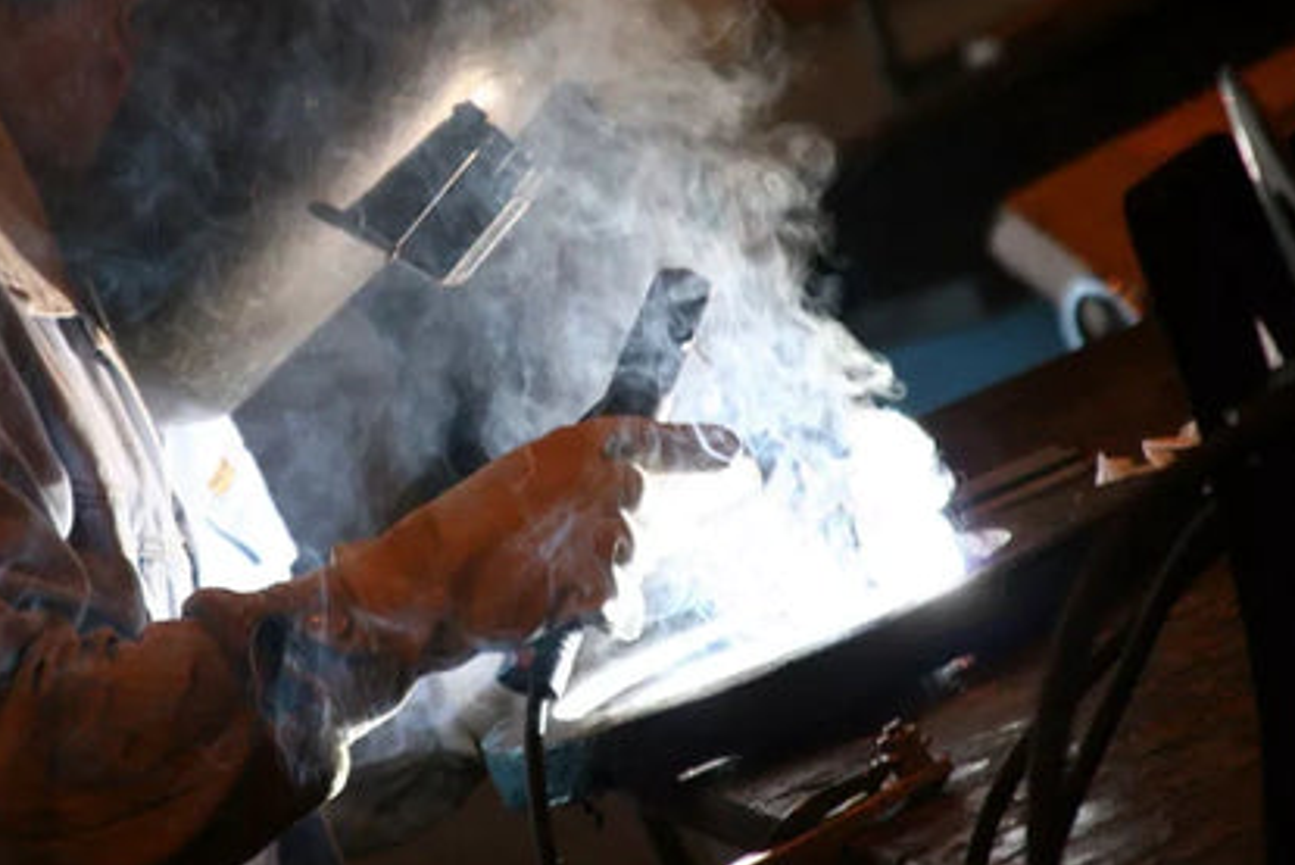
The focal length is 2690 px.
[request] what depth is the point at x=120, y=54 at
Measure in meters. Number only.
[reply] 1.47
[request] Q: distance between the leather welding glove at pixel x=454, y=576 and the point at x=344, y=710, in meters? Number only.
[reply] 0.08
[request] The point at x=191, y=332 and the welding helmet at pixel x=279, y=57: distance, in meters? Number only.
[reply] 0.17
